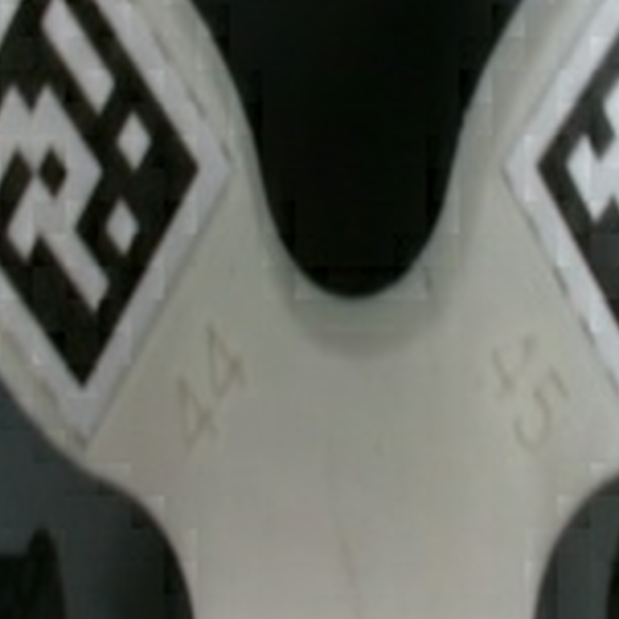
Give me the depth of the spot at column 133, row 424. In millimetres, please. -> Estimated at 71 mm.
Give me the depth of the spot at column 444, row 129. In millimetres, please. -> Estimated at 111 mm.
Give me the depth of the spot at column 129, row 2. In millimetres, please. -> Estimated at 65 mm.
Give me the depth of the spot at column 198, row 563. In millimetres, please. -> Estimated at 74 mm.
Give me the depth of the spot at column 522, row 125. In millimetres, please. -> Estimated at 64 mm.
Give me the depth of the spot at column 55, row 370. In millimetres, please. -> Estimated at 70 mm.
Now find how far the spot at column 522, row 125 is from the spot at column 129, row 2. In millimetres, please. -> That's roughly 40 mm.
